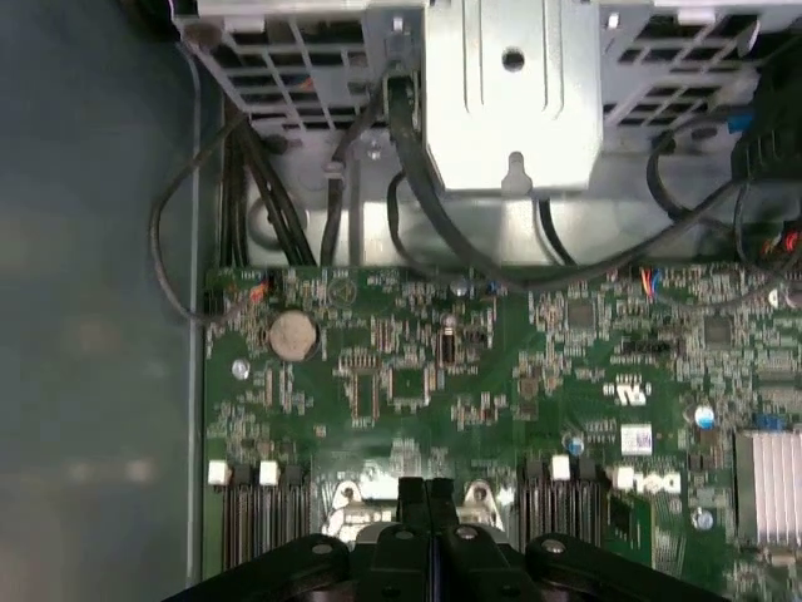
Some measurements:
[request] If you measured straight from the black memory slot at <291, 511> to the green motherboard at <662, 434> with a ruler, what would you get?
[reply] Roughly 16.0 cm
